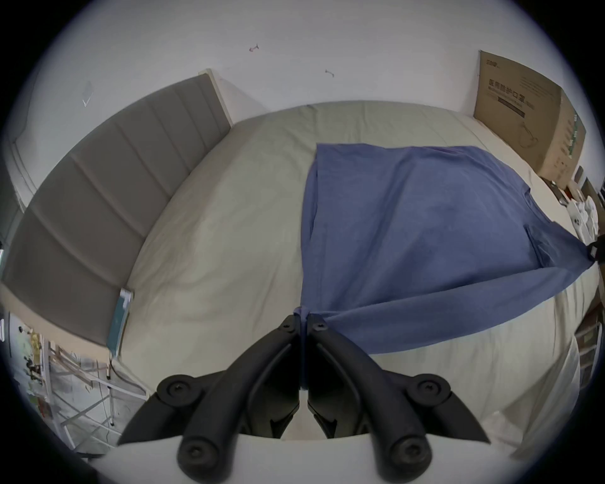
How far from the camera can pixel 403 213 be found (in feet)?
0.77

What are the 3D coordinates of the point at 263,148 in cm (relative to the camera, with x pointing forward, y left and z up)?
(49.1, 12.1, 28.9)

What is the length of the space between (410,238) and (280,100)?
3.132 ft

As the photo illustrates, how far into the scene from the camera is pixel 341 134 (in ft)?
1.50

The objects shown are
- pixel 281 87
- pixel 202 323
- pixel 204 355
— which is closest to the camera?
pixel 204 355

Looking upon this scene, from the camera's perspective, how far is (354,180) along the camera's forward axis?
31.5cm

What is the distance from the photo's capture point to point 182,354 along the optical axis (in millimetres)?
189

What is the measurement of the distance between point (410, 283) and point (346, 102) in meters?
0.90

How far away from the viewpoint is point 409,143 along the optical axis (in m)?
0.38

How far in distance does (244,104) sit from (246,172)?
694 millimetres

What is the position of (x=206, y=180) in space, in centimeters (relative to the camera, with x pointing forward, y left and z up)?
(45.7, 28.2, 18.4)

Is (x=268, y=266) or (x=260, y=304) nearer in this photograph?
(x=260, y=304)

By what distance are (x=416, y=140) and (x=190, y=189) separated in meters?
0.67

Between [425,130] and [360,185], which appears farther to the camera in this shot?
[425,130]

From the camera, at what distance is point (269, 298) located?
22.3cm

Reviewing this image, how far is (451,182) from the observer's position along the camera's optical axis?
238mm

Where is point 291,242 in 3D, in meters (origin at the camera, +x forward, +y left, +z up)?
(0.268, 0.016, 0.001)

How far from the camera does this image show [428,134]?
0.41m

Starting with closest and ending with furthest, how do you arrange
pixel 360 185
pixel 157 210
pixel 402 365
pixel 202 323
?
pixel 402 365
pixel 202 323
pixel 360 185
pixel 157 210

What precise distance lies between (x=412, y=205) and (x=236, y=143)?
0.63 meters

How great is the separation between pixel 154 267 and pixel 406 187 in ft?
1.70

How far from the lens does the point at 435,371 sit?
130mm
